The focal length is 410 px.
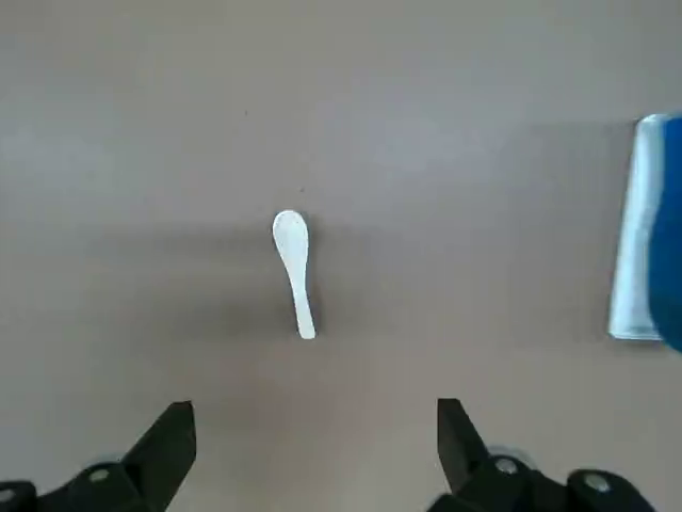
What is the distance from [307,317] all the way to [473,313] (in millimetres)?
185

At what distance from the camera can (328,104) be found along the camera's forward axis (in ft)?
1.40

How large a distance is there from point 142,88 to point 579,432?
621 mm

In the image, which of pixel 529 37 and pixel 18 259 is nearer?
pixel 529 37

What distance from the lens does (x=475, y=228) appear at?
44.3cm

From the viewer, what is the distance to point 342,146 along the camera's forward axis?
43.2 centimetres

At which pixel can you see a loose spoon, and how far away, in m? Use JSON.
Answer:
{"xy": [293, 268], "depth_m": 0.444}

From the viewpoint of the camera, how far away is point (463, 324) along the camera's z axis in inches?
18.16

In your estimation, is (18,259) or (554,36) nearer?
(554,36)

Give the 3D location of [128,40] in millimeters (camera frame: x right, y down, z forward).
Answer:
(-220, -224, 420)

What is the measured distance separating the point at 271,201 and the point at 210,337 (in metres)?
0.17

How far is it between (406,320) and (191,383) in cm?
26.2

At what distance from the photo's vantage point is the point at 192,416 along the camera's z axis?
0.14 meters

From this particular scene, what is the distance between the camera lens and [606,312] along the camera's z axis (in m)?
0.45

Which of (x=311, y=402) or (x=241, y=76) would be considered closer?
(x=241, y=76)

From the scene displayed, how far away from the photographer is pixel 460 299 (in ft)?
1.50

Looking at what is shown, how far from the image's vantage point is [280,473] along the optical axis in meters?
0.50

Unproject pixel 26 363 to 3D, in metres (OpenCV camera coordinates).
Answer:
(-0.375, 0.125, 0.485)
